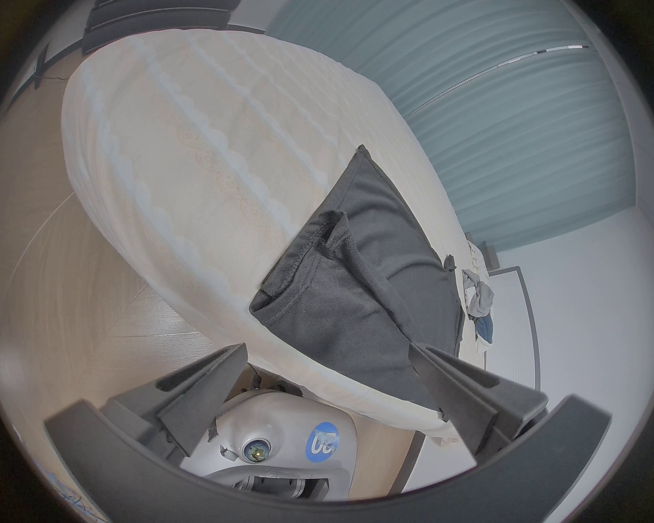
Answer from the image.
Q: whether the point at (311, 258) is farther from the viewer than the point at (439, 205)
A: no
Q: whether the point at (251, 185) is farther from the viewer than the point at (307, 100)
A: no
Q: whether the point at (404, 161) is farther from the viewer than the point at (300, 375)
A: yes
Q: Estimate the distance between the camera and the point at (264, 329). (Unit: cm) Just the number.
A: 12.8
